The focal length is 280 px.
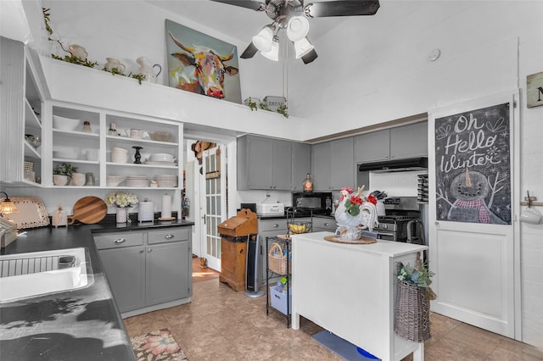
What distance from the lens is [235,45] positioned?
14.8 feet

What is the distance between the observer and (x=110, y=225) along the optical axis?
2943 mm

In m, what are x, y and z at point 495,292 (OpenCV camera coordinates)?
(2.03, 1.02, 2.51)

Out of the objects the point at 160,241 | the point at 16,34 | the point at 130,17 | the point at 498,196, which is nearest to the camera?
the point at 16,34

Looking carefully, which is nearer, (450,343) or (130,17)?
(450,343)

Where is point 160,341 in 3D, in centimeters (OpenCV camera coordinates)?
(-94, 136, 235)

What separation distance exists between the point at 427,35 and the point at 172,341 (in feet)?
13.5

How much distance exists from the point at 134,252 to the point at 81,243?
97 centimetres

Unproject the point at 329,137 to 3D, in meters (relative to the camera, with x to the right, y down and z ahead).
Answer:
(0.92, -0.68, 4.39)

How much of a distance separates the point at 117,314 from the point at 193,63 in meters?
3.78

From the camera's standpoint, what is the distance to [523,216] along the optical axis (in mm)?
2334

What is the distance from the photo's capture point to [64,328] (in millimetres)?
743

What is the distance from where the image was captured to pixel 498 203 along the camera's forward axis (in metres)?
2.50

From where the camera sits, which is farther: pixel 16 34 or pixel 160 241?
pixel 160 241

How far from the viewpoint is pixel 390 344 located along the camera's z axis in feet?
5.81

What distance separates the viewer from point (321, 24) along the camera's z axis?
4.27 meters

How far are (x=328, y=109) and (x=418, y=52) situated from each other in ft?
4.75

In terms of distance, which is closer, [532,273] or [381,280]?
[381,280]

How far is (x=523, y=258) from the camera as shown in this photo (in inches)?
94.0

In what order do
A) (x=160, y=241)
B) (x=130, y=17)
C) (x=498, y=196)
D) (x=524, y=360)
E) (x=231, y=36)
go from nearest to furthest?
1. (x=524, y=360)
2. (x=498, y=196)
3. (x=160, y=241)
4. (x=130, y=17)
5. (x=231, y=36)

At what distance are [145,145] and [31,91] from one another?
1264mm

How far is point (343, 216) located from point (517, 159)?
1658 mm

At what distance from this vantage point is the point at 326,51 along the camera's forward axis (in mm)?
4566
